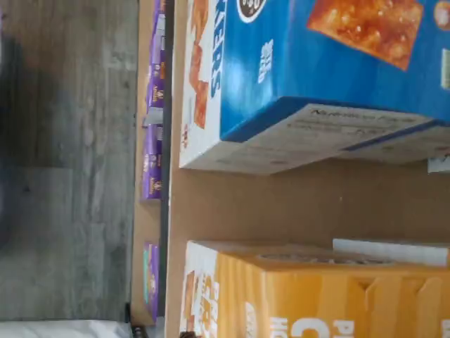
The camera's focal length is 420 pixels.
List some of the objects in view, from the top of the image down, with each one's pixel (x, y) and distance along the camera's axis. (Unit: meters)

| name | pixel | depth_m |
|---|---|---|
| blue cracker box | [270, 86] | 0.137 |
| purple snack box | [155, 96] | 0.792 |
| purple snack box | [151, 179] | 0.775 |
| purple snack box | [151, 251] | 0.817 |

